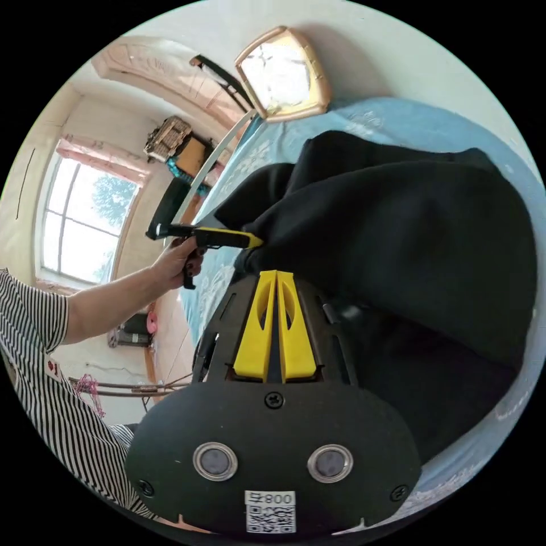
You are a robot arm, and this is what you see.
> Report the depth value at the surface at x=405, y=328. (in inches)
Approximately 7.3 in
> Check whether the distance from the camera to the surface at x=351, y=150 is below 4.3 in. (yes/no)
No
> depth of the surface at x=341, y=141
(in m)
Approximately 0.261 m
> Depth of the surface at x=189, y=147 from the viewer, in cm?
Approximately 191.1 cm
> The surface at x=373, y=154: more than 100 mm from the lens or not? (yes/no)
Yes
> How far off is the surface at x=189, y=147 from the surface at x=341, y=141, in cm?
Approximately 297.6 cm
